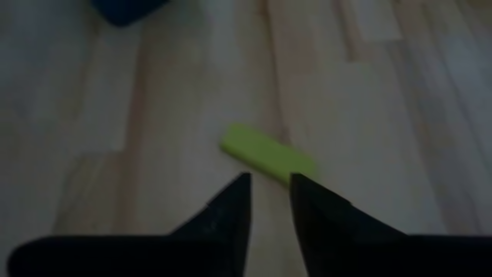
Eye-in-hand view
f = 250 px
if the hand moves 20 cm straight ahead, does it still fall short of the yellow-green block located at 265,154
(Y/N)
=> N
